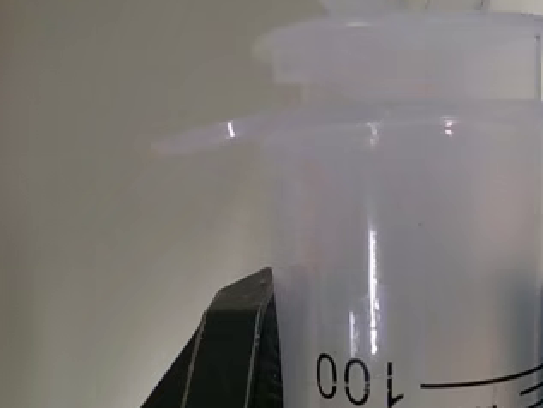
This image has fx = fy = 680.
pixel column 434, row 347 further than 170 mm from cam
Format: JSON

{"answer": false}

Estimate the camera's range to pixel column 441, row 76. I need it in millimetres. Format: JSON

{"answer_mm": 72}

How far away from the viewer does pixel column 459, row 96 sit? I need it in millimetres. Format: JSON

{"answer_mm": 71}

